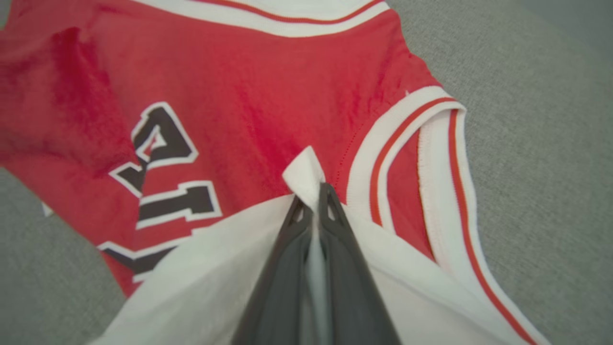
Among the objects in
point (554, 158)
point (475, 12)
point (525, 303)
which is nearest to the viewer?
point (525, 303)

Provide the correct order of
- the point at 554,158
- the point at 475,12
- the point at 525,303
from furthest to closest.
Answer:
the point at 475,12
the point at 554,158
the point at 525,303

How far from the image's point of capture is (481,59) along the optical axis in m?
0.14

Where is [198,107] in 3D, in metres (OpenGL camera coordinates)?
(-0.050, 0.030, -0.110)

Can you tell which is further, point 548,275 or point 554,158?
point 554,158

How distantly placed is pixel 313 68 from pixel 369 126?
0.04m

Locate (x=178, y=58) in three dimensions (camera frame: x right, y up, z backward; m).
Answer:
(-0.063, 0.056, -0.115)

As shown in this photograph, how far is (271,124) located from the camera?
4.40 inches

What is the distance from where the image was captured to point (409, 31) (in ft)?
0.48

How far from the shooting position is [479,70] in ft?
0.46

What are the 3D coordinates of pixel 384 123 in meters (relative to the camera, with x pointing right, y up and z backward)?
(0.039, 0.024, -0.119)

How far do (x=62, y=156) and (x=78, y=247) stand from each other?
4.0 centimetres

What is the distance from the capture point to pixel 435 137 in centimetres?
11.7

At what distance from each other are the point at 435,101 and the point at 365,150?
0.05 metres

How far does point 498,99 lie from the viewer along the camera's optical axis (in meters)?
0.13

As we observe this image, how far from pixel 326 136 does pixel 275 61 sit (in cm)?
5.1

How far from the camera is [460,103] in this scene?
12.5 cm

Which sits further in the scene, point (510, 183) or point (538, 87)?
point (538, 87)

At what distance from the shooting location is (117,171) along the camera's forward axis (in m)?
0.10

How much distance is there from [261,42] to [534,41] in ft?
0.62

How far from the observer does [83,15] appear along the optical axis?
11.8 centimetres

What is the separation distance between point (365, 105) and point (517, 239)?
0.310 feet

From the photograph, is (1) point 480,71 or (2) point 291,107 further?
(1) point 480,71
